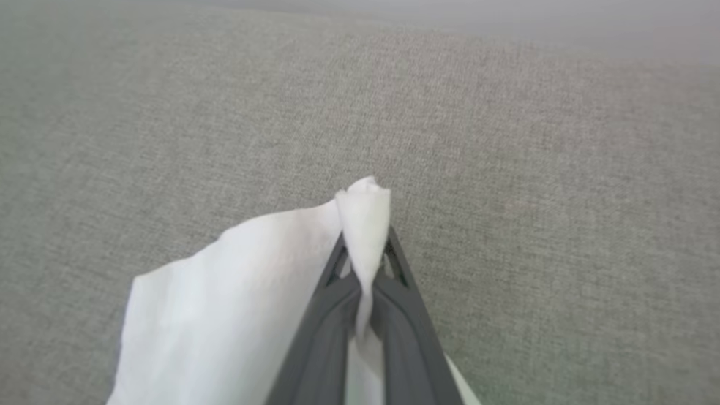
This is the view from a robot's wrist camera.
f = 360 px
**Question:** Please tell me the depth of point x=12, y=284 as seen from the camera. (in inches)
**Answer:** approximately 5.8 inches

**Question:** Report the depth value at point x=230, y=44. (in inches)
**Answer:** approximately 8.5 inches

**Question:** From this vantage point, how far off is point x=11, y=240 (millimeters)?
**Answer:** approximately 156 millimeters

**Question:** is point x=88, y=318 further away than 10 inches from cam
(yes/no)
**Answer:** no

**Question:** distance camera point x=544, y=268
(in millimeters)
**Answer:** approximately 130 millimeters

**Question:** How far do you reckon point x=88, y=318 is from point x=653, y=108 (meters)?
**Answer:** approximately 0.257 meters

